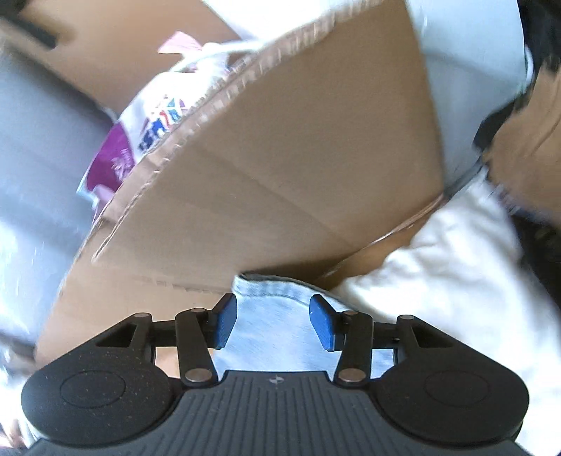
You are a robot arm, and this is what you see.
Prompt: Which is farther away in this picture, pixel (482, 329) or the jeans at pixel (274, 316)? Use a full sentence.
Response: As for pixel (482, 329) and the jeans at pixel (274, 316), the farther away is the jeans at pixel (274, 316).

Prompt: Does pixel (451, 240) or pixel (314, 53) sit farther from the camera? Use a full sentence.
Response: Seen from the camera, of pixel (451, 240) and pixel (314, 53) the further one is pixel (451, 240).

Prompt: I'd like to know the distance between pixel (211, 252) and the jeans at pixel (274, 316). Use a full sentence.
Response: The estimated distance from the jeans at pixel (274, 316) to pixel (211, 252) is 0.111 meters.

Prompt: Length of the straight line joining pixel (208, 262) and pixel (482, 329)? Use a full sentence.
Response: The Euclidean distance from pixel (208, 262) to pixel (482, 329) measures 0.227 meters.

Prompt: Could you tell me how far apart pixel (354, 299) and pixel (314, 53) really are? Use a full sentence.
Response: From pixel (354, 299) to pixel (314, 53) it is 0.196 meters.

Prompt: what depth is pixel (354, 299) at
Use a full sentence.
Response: Pixel (354, 299) has a depth from the camera of 0.221 meters.

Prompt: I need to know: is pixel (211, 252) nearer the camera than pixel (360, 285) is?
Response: yes

